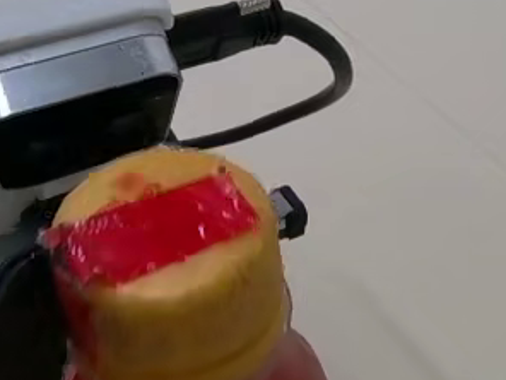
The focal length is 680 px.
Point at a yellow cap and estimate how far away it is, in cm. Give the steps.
Location: (190, 327)
Edges: (81, 291), (280, 255)
Size in the image = √((280 − 81)² + (291 − 255)²) = 202 px
Actual size ≈ 2.5 cm
Distance from the camera = focal length × actual size ÷ size in the image = 680 × 2.5 ÷ 202 = 8.4 cm
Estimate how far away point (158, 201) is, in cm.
8.7
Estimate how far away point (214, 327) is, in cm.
8.2
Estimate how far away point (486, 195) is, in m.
0.375
